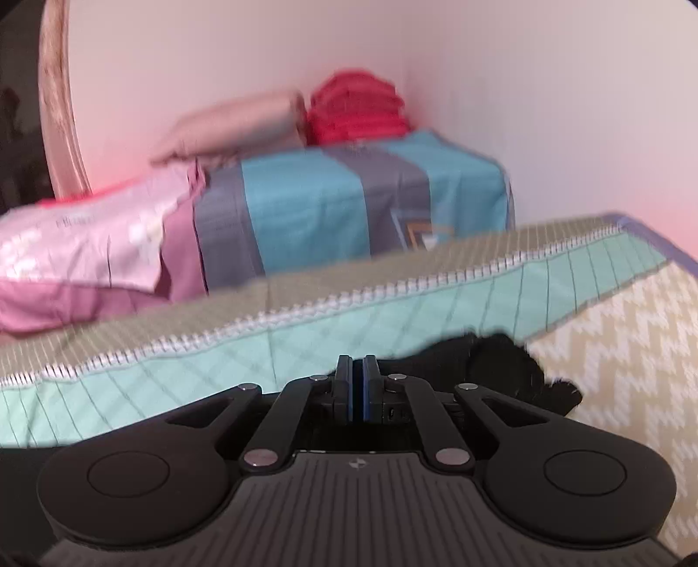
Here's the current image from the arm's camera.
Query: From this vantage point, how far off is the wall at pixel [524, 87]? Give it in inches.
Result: ~24.2 in
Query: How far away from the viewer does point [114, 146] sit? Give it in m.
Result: ~0.975 m
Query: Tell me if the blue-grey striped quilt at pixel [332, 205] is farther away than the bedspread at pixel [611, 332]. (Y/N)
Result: Y
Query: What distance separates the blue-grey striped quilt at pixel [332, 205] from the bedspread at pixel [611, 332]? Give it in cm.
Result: ~57.9 cm
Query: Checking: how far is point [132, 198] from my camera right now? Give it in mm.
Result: ~731 mm
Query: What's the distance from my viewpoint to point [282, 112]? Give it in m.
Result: ~0.811 m
